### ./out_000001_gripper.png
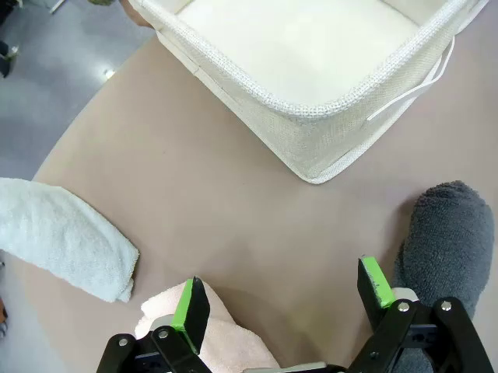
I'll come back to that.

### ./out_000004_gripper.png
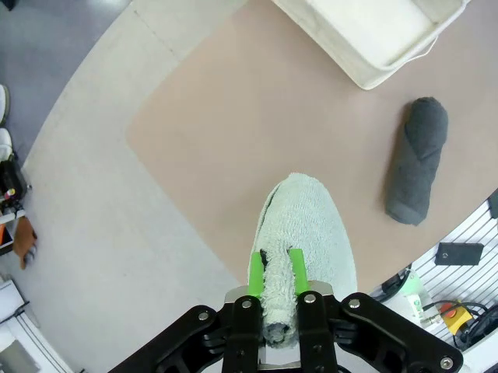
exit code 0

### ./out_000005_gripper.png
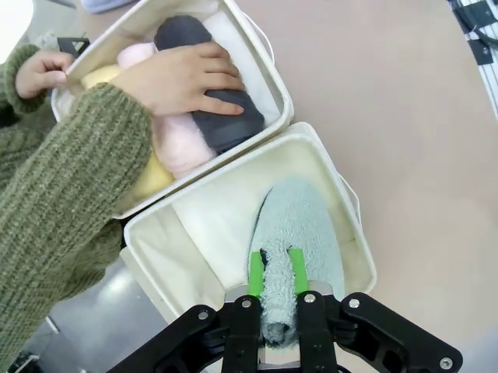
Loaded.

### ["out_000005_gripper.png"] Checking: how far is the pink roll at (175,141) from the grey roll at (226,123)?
74 mm

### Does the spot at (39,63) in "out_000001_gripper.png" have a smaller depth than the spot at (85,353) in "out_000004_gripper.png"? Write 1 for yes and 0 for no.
1

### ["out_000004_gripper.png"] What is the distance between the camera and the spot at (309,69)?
461 mm

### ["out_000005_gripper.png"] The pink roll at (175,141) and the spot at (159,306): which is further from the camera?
the spot at (159,306)

